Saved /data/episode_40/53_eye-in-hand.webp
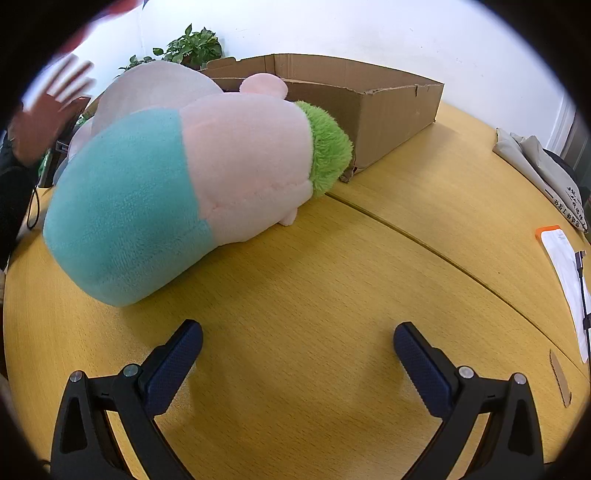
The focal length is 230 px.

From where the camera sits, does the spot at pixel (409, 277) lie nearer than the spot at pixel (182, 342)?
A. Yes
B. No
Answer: B. No
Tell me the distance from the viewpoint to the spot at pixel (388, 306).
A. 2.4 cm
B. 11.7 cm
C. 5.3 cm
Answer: B. 11.7 cm
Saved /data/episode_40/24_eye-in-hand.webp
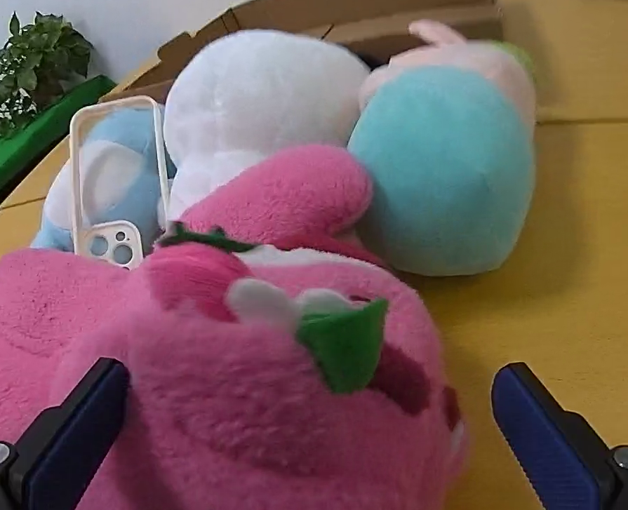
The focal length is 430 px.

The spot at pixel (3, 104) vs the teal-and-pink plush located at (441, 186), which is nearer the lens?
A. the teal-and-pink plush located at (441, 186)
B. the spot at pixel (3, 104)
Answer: A. the teal-and-pink plush located at (441, 186)
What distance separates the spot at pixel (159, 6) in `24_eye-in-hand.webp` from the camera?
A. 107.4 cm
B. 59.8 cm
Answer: A. 107.4 cm
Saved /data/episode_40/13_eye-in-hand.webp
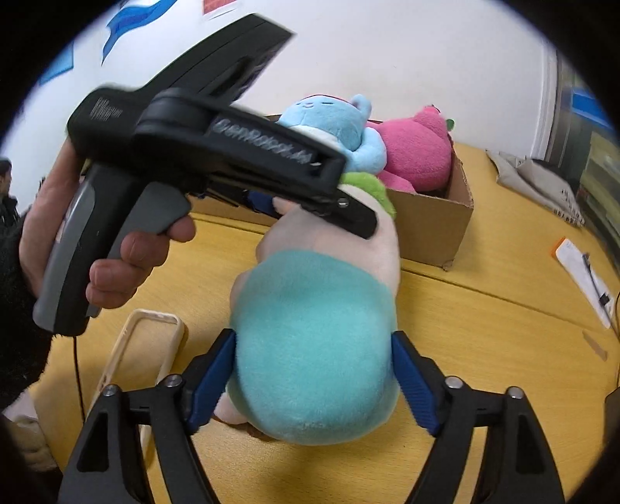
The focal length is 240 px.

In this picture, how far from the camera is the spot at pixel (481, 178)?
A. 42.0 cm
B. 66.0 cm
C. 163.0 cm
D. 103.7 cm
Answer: A. 42.0 cm
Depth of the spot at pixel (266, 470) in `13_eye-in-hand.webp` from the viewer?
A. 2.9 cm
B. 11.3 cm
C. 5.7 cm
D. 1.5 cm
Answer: B. 11.3 cm
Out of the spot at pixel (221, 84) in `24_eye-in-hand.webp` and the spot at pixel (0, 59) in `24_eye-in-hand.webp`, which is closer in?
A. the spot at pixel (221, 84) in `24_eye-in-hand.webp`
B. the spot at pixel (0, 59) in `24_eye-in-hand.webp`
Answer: A. the spot at pixel (221, 84) in `24_eye-in-hand.webp`
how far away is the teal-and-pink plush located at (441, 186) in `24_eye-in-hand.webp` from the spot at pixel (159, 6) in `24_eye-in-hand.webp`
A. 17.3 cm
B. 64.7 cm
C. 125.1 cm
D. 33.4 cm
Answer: C. 125.1 cm
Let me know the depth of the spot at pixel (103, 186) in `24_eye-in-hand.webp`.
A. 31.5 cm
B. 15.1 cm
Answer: A. 31.5 cm
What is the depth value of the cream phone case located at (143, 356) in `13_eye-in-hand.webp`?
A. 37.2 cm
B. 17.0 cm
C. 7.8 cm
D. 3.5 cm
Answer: B. 17.0 cm
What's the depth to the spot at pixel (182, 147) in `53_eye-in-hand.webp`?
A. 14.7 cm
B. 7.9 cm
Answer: B. 7.9 cm
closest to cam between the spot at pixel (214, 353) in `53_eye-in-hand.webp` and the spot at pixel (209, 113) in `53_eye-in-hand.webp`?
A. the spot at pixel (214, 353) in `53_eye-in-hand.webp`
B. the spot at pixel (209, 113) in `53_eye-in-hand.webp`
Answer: B. the spot at pixel (209, 113) in `53_eye-in-hand.webp`
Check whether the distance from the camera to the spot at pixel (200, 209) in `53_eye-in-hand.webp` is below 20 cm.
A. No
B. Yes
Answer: B. Yes
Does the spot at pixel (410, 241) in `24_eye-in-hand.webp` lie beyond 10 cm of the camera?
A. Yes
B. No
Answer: A. Yes
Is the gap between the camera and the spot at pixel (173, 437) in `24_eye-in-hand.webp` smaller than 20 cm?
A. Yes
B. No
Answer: A. Yes
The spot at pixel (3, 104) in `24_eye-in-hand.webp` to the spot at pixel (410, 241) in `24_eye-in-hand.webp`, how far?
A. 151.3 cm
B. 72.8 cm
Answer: A. 151.3 cm
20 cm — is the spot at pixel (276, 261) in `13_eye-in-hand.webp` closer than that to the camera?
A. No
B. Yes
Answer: B. Yes
